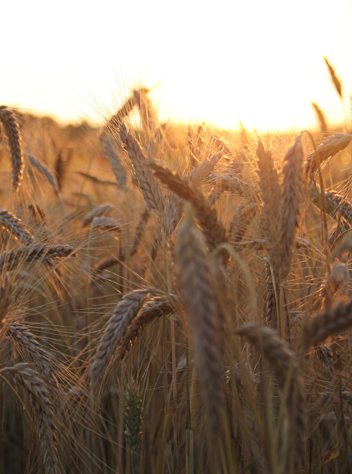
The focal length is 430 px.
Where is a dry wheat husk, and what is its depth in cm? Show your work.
Pixel: (203, 319)
Opposite edges: (188, 214), (216, 442)
Apparent size = sqrt((216 - 188)^2 + (442 - 214)^2) = 230 px
Real size: about 9.5 cm
Distance = focal length * real size / apparent size = 430 * 9.5 / 230 = 17.8 cm
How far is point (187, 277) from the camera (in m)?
0.17
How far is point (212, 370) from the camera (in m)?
0.18
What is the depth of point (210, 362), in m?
0.18
